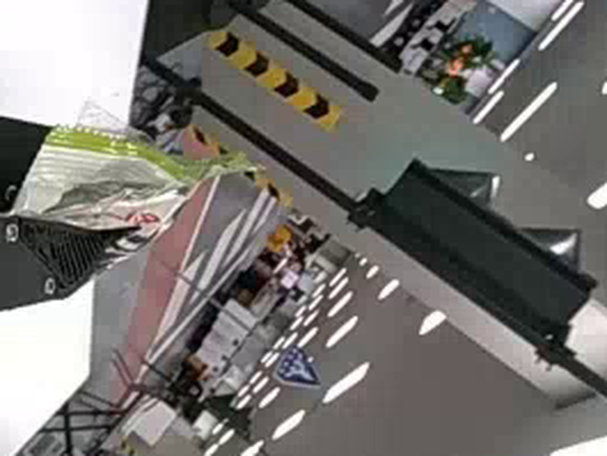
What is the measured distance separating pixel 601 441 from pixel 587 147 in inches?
134.43

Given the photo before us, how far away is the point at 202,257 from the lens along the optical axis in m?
6.126

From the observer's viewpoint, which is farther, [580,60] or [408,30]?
[408,30]

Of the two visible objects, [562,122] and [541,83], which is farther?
[541,83]

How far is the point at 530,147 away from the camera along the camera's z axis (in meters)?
6.752

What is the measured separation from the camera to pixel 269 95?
2.563 m

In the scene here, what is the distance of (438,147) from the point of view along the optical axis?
2.648m

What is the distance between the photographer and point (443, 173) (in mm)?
1812

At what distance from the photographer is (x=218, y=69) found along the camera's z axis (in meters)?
2.608

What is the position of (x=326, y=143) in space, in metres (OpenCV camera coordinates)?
(0.112, -0.438, 2.564)

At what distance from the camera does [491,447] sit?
3.330m

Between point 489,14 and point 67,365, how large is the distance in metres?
13.757

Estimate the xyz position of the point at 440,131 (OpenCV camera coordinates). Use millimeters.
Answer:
(741, -527, 2751)

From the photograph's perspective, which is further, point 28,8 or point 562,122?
point 562,122

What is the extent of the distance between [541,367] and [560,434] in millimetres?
478

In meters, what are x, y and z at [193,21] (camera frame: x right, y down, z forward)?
(-0.516, -0.966, 2.258)

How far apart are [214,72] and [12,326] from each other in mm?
1984

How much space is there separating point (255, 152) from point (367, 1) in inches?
121.08

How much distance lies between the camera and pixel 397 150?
2491mm

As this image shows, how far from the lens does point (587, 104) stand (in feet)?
19.566

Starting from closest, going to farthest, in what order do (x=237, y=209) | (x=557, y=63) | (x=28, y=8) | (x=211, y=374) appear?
(x=28, y=8) < (x=237, y=209) < (x=557, y=63) < (x=211, y=374)

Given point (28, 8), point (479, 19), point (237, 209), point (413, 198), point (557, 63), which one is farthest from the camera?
point (479, 19)

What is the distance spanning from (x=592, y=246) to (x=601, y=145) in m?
2.652
